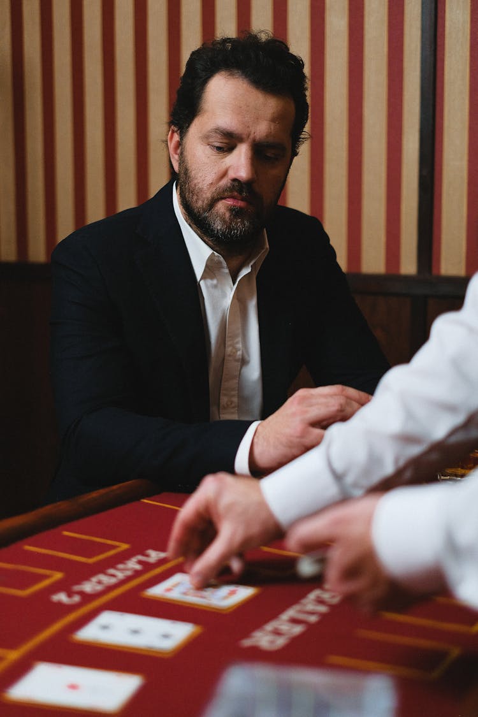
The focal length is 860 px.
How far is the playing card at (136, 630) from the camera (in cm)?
97.2
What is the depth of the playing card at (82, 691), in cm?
84.9
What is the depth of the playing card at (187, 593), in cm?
109.6
